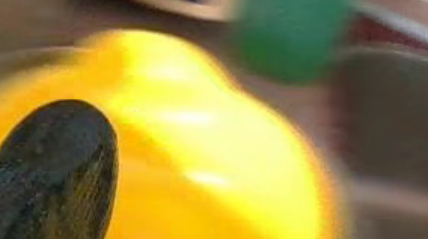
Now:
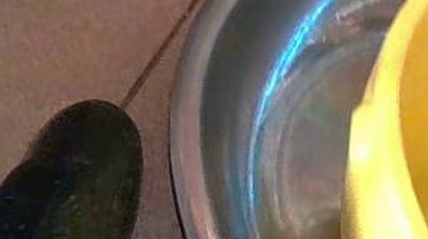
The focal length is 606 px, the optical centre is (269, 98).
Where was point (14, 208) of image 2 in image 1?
on the gripper
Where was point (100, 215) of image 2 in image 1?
on the gripper
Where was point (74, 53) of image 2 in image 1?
out of view
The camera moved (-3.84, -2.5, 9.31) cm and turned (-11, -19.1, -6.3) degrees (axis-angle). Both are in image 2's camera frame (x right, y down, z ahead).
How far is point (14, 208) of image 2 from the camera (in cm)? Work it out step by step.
In image 1: it moves with the camera, so can't triangulate
Depth: about 6.9 cm
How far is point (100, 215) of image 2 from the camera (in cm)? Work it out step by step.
In image 1: it moves with the camera, so can't triangulate
Depth: about 7.7 cm
